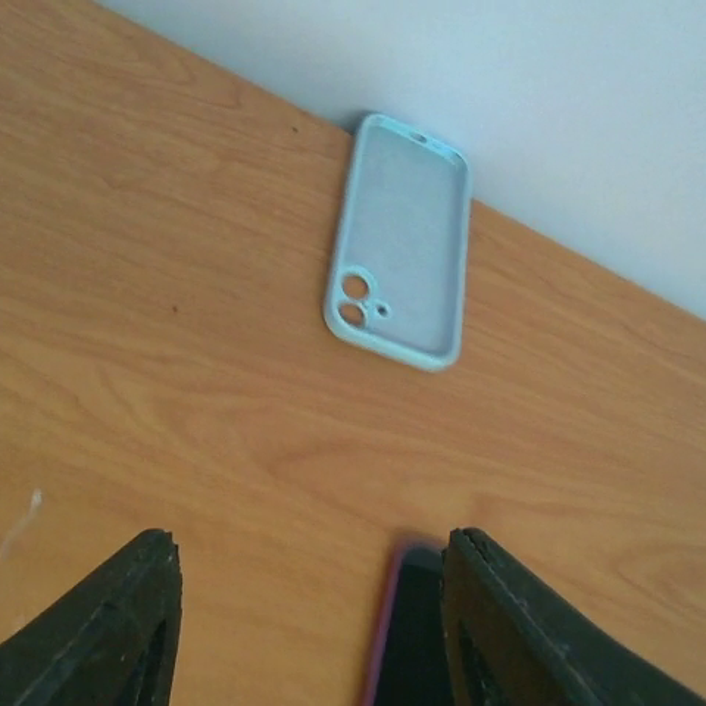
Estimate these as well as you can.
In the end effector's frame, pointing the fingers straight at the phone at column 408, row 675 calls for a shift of 4.1 cm to the right and 15.0 cm down.
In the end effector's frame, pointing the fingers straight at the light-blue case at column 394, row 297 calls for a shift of 4.5 cm to the right and 3.1 cm down.
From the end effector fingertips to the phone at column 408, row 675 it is 17.9 cm.
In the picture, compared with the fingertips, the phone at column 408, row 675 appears lower.
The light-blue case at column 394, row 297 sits 23.1 cm from the gripper's fingertips.
